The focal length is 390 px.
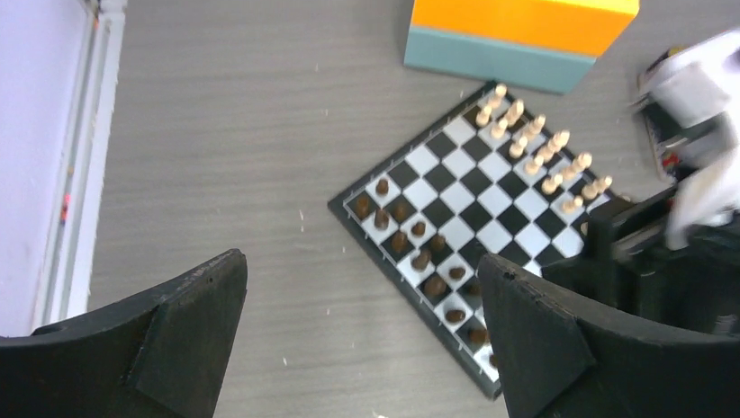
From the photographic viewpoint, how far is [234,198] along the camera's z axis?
474 millimetres

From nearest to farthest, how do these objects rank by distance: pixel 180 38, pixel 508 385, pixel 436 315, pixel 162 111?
1. pixel 508 385
2. pixel 436 315
3. pixel 162 111
4. pixel 180 38

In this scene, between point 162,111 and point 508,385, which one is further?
point 162,111

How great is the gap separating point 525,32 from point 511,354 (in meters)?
0.43

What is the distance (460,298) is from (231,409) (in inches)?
10.64

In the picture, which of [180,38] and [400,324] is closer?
[400,324]

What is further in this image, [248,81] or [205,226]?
[248,81]

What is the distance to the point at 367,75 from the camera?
534mm

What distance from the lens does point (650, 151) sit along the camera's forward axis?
0.51 m

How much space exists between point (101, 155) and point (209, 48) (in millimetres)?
203

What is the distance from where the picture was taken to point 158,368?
85 millimetres

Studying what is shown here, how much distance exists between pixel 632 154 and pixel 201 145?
562mm

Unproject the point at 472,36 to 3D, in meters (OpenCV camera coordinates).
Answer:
(0.123, -0.208, 0.467)

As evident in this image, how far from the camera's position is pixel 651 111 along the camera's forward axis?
15.9 cm

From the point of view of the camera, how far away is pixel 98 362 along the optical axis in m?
0.07

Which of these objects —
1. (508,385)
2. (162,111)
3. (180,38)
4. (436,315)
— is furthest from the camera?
(180,38)

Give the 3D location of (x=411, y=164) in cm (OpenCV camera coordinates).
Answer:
(5.1, -5.5, 47.8)

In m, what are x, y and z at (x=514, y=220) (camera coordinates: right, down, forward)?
(0.171, 0.014, 0.459)

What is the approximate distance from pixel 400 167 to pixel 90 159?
0.39 meters

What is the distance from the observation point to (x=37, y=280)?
0.46m

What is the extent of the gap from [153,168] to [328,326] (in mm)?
293

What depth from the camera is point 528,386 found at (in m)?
0.10

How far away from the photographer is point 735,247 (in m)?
0.17
